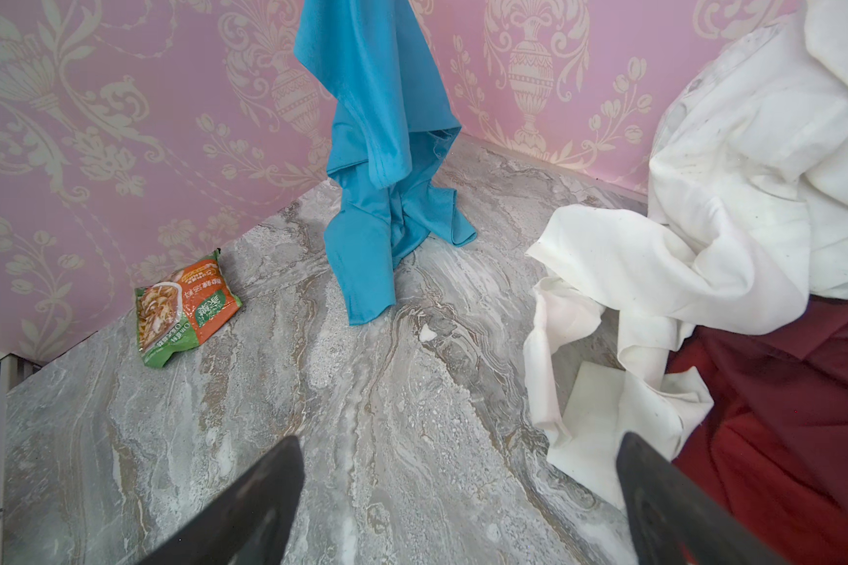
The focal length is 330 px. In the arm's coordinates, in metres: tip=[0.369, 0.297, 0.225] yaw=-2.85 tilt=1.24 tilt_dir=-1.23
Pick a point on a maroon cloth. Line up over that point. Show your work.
Maroon cloth: at (827, 378)
Spot straight below the gripper: (496, 545)
Error right in the picture ≈ 0.236 m
Error up in the picture ≈ 0.071 m
Picture right, in the arm's axes = (cos(yaw), sin(yaw)) = (cos(-2.85), sin(-2.85)) = (-0.958, -0.287)
Picture up, in the arm's axes = (-sin(yaw), cos(yaw)) = (0.287, -0.958)
Move = error right · picture right + error up · picture up = 0.236 · (-0.958, -0.287) + 0.071 · (0.287, -0.958) = (-0.206, -0.136) m
New position = tip + move = (0.369, 0.297) + (-0.206, -0.136) = (0.163, 0.161) m
Length of the move = √((-0.206)² + (-0.136)²) = 0.247 m
Lined up before moving (within 0.02 m)? 0.247 ≥ 0.02, so no
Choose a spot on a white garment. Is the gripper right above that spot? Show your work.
White garment: at (742, 240)
Spot straight below the gripper: (496, 545)
Error right in the picture ≈ 0.178 m
Error up in the picture ≈ 0.125 m
Picture right, in the arm's axes = (cos(yaw), sin(yaw)) = (cos(-2.85), sin(-2.85)) = (-0.958, -0.287)
Picture up, in the arm's axes = (-sin(yaw), cos(yaw)) = (0.287, -0.958)
Move = error right · picture right + error up · picture up = 0.178 · (-0.958, -0.287) + 0.125 · (0.287, -0.958) = (-0.135, -0.171) m
New position = tip + move = (0.369, 0.297) + (-0.135, -0.171) = (0.234, 0.126) m
Length of the move = √((-0.135)² + (-0.171)²) = 0.218 m
Lined up (within 0.02 m)? 0.218 ≥ 0.02, so no
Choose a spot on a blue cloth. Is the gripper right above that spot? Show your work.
Blue cloth: at (361, 47)
Spot straight below the gripper: (496, 545)
Error right in the picture ≈ -0.069 m
Error up in the picture ≈ 0.282 m
Picture right, in the arm's axes = (cos(yaw), sin(yaw)) = (cos(-2.85), sin(-2.85)) = (-0.958, -0.287)
Picture up, in the arm's axes = (-sin(yaw), cos(yaw)) = (0.287, -0.958)
Move = error right · picture right + error up · picture up = -0.069 · (-0.958, -0.287) + 0.282 · (0.287, -0.958) = (0.147, -0.250) m
New position = tip + move = (0.369, 0.297) + (0.147, -0.250) = (0.516, 0.047) m
Length of the move = √(0.147² + (-0.250)²) = 0.290 m
Lined up (within 0.02 m)? 0.290 ≥ 0.02, so no
